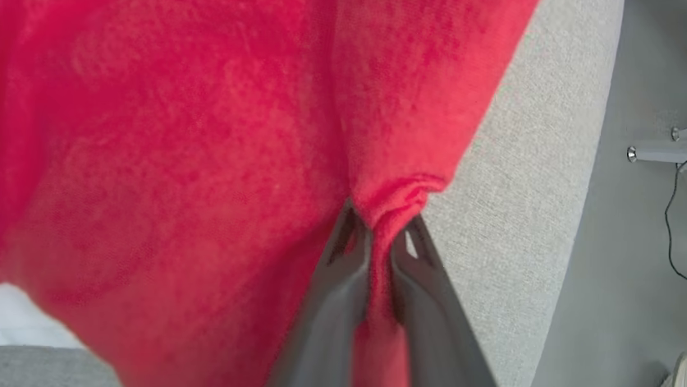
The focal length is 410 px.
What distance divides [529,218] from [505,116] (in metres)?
0.07

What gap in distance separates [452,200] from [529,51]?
0.381 ft

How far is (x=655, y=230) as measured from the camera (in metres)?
1.13

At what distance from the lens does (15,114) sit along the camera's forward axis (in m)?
0.12

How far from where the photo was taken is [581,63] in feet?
0.94

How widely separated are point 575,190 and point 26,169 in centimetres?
31.3

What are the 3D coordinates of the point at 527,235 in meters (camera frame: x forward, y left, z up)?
(0.266, -0.123, -0.028)

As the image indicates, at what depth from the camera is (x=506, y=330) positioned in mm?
261

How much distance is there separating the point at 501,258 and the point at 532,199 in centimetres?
4.7

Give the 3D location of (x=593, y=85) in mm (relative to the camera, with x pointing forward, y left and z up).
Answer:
(296, -195, 83)

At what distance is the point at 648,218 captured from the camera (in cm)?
109.8

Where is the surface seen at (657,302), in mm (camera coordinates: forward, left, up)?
(1114, -900, -315)

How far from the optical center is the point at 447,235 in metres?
0.24

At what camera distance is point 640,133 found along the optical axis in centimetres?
108.2

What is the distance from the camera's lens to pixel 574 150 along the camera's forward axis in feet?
0.93

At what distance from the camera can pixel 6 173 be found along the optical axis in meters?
0.12
